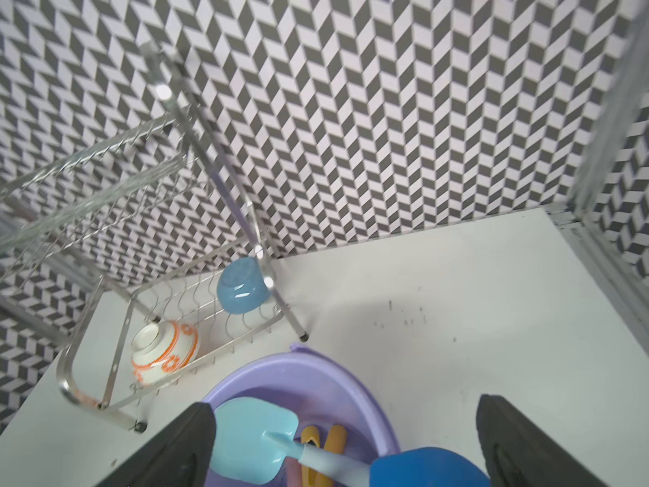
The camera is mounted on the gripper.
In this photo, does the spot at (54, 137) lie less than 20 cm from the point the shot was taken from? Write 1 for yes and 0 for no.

0

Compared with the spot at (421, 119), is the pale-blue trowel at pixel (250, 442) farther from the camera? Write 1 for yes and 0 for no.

0

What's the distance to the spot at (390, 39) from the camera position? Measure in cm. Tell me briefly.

I'd say 38.1 cm.

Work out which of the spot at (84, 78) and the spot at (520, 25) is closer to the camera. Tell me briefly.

The spot at (520, 25) is the nearer one.

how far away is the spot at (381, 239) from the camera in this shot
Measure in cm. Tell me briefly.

I'd estimate 58.3 cm.

